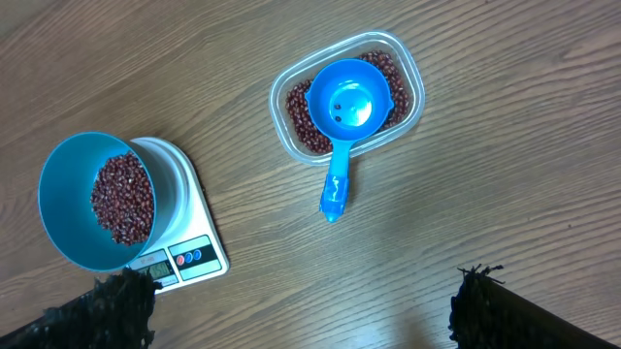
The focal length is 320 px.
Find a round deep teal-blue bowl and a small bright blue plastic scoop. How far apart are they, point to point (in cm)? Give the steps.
Round deep teal-blue bowl: pixel (81, 238), depth ≈ 40.8 cm
Small bright blue plastic scoop: pixel (347, 95), depth ≈ 37.2 cm
Difference across the image ≈ 38.7 cm
Depth difference = 40.8 - 37.2 = 3.6 cm
Total distance = √(difference across the image² + depth difference²) = √(38.7² + 3.6²) = 38.9 cm
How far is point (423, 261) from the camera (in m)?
0.40
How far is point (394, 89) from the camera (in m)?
0.35
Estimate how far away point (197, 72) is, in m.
0.45
